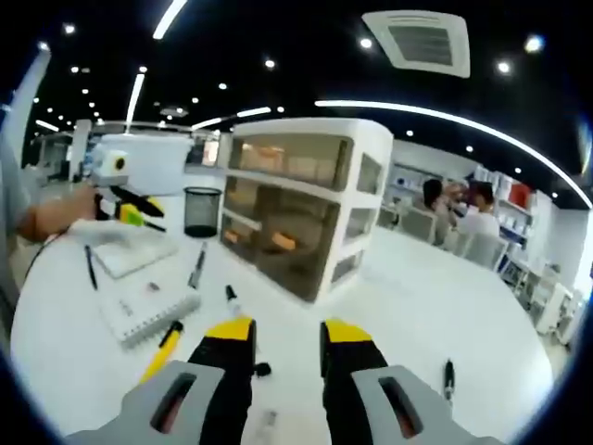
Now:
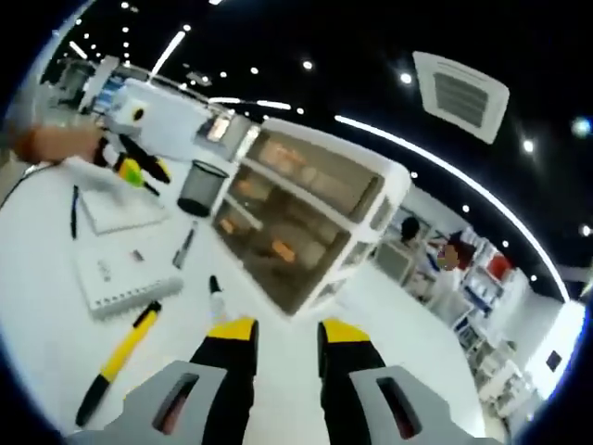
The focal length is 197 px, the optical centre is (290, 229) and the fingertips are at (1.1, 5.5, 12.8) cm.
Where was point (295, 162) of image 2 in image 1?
[273, 155]
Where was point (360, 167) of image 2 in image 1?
[326, 136]
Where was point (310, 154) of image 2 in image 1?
[283, 143]
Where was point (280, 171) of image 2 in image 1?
[261, 170]
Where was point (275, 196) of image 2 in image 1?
[264, 194]
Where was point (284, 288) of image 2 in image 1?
[298, 278]
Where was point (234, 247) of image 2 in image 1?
[245, 255]
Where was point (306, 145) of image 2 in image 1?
[276, 136]
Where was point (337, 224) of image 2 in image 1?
[325, 199]
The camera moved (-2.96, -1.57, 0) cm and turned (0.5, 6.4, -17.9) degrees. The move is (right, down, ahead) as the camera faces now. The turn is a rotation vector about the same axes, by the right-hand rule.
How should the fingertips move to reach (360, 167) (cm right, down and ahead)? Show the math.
In image 1: (326, 136)
Lens distortion: small
Without the rotation = (326, 136) rotated by (-0.5, -6.4, 17.9) degrees = (330, 152)
Parallax in x = 330 - 360 = -30 px
Pixels from centre = 330 - 290 = 40 px
Depth = (focal length × move right - pixels from centre × move ahead) / parallax = (197 × (-2.96) - 40 × 0) / (-30) = (-583.12 - 0) / (-30) = -583.12 / (-30) = 19.4 cm
Right of the camera ≈ 7.5 cm
Down from the camera ≈ -6.7 cm
From the fingertips = (right, down, depth) - fingertips = (7.5, -6.7, 19.4) - (1.1, 5.5, 12.8) = (6.4, -12.2, 6.6) cm
Between the fingers? no
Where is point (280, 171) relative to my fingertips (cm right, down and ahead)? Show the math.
In image 1: (261, 170)
Lens distortion: small
Without the rotation = (261, 170) rotated by (-0.5, -6.4, 17.9) degrees = (258, 161)
Parallax in x = 258 - 280 = -22 px
Pixels from centre = 258 - 290 = -32 px
Depth = (focal length × move right - pixels from centre × move ahead) / parallax = (197 × (-2.96) - (-32) × 0) / (-22) = (-583.12 - 0) / (-22) = -583.12 / (-22) = 26.5 cm
Right of the camera ≈ -1.4 cm
Down from the camera ≈ -8.0 cm
From the fingertips = (right, down, depth) - fingertips = (-1.4, -8.0, 26.5) - (1.1, 5.5, 12.8) = (-2.5, -13.5, 13.7) cm
Between the fingers? no
